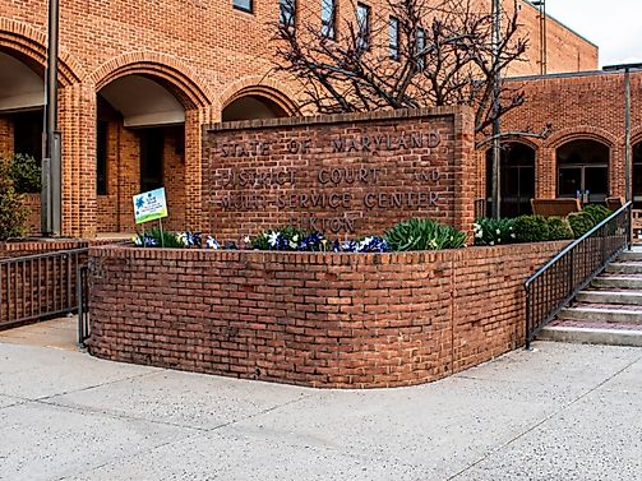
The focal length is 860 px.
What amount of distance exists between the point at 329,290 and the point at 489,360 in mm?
2197

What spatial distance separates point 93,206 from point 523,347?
11831 mm

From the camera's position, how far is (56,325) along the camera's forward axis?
1221 cm

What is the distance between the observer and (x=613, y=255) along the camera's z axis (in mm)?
12266

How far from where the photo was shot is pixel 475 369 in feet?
27.8

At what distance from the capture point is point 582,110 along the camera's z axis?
28.7 meters

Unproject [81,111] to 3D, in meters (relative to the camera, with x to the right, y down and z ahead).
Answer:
(-5.02, -2.71, 18.57)

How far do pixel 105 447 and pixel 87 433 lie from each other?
0.45m

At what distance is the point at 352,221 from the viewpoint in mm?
10318

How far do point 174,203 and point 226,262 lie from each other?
1735 cm

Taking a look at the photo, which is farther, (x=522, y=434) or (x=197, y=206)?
(x=197, y=206)

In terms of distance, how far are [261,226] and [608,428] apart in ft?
19.5

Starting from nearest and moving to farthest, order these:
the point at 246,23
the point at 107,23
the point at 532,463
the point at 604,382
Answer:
the point at 532,463
the point at 604,382
the point at 107,23
the point at 246,23

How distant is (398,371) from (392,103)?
674 cm

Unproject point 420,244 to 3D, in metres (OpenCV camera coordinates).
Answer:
(1.00, 0.04, 8.52)

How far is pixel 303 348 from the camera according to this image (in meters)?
7.90

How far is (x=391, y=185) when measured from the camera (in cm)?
994

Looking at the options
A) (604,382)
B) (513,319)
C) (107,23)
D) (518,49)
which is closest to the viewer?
(604,382)

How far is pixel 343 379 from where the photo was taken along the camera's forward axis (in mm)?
7730

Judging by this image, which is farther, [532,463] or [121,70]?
[121,70]

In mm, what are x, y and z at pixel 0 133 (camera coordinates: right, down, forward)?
(-7467, -2513, 20839)

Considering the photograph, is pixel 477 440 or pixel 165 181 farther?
pixel 165 181

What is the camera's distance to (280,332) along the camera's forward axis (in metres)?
8.05
